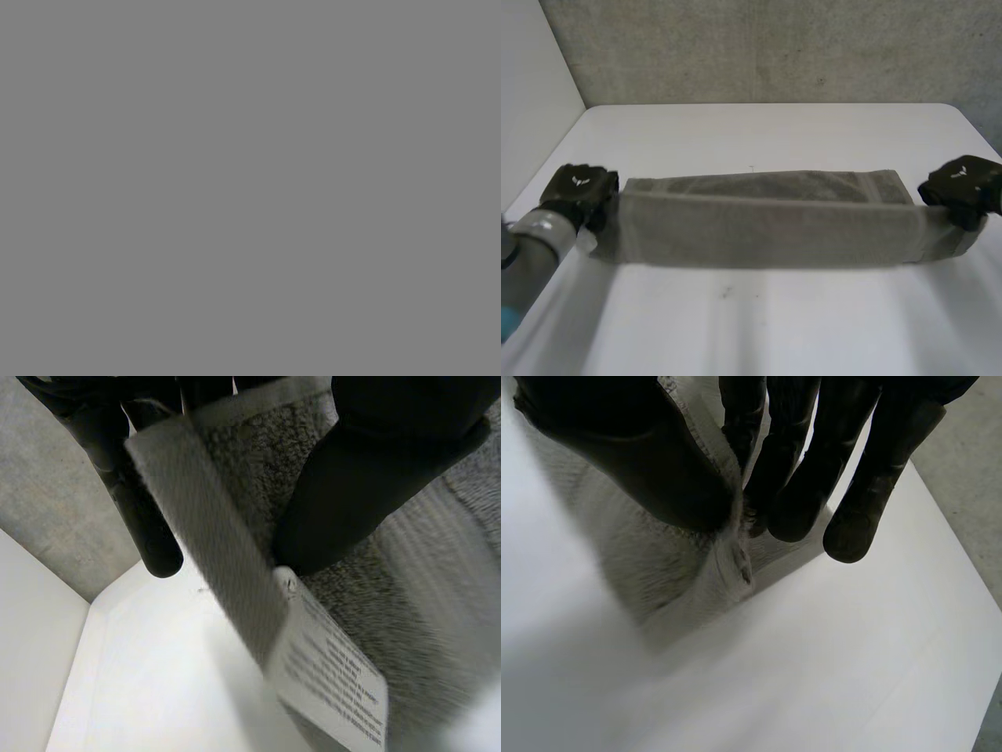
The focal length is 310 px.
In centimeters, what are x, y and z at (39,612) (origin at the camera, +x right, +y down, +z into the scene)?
(-34.6, 7.5, 49.8)

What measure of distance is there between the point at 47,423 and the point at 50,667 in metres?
0.426

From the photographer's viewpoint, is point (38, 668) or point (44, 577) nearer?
point (38, 668)

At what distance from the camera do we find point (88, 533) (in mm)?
631

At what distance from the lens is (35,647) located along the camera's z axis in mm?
437

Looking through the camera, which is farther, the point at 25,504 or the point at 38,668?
the point at 25,504

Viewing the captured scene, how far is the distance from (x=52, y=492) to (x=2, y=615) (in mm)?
266

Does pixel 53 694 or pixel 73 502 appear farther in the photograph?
pixel 73 502

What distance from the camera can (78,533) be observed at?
62.4 cm

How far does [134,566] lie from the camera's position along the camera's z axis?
26.33 inches

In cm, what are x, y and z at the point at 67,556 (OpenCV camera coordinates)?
(-38.0, -2.1, 63.1)

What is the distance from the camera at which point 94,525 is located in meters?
0.630

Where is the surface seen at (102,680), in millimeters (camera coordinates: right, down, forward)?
(-189, 145, 386)

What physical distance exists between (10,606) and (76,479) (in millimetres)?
268

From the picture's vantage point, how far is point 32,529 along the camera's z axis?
594mm

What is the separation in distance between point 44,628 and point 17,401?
0.392m

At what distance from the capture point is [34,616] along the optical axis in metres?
0.480

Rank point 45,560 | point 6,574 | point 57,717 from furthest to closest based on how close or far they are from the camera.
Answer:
point 45,560, point 6,574, point 57,717

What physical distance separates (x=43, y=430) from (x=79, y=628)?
1.197 feet

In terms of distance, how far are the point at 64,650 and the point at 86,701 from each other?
0.497 feet

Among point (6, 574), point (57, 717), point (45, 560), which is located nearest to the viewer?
point (57, 717)

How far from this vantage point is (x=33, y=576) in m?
0.551

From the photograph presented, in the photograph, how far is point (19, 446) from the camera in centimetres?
54.6
